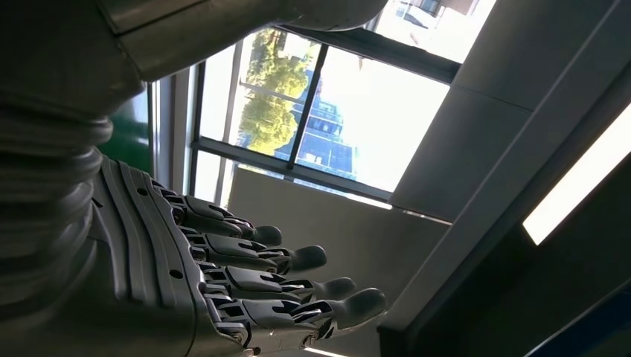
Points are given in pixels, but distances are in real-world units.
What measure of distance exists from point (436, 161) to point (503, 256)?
1.164 m

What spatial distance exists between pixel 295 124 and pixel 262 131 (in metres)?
0.317

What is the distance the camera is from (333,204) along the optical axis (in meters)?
3.042

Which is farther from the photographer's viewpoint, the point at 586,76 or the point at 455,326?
the point at 455,326

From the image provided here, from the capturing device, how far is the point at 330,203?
303.6cm

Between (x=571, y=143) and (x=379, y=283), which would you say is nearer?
(x=571, y=143)

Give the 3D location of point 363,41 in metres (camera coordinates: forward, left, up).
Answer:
(2.596, -0.389, 1.146)

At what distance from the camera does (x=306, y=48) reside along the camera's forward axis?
8.601ft

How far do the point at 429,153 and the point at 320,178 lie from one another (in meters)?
1.013

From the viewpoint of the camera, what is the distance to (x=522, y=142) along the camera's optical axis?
105.30 inches

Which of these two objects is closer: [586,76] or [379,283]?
[586,76]

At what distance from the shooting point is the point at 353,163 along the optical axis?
120.98 inches

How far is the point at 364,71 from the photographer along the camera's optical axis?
8.786 feet

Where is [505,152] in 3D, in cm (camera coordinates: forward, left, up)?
(274.8, -163.9, 25.4)

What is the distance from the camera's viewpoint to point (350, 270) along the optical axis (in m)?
3.460

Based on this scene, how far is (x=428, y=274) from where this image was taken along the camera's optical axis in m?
3.485

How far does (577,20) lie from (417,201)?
1807mm

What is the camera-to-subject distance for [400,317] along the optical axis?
390.4 centimetres

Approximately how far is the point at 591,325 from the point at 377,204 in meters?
1.813

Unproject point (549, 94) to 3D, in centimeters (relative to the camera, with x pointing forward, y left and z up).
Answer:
(247.2, -182.2, 68.7)

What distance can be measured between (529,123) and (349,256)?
2.029 m
